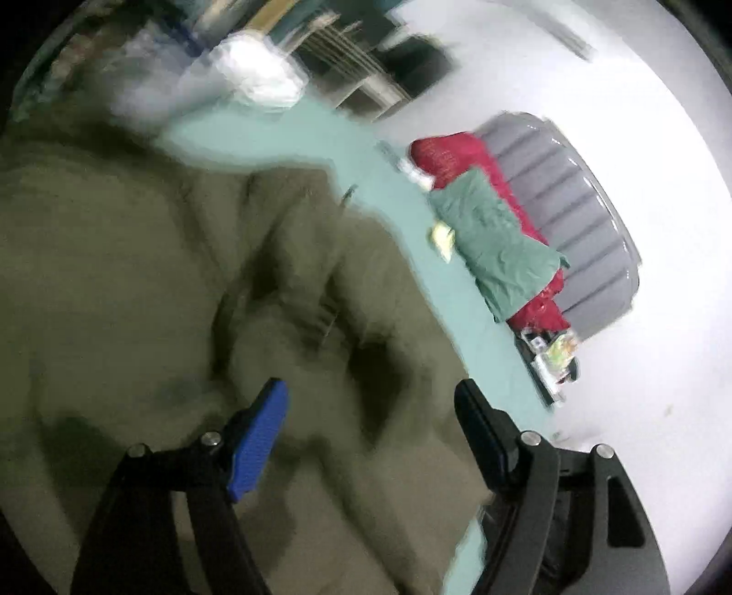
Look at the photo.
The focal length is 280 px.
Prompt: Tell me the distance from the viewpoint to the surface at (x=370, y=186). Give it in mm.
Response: I'd say 569 millimetres.

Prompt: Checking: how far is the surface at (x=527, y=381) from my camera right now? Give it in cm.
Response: About 77.7 centimetres.

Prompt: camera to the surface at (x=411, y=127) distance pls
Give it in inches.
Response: That's 66.7 inches.

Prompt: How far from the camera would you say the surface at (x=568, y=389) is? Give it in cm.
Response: About 148.8 centimetres from the camera.

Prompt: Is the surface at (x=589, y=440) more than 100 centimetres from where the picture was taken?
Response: Yes.

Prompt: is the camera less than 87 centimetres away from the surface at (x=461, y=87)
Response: No.

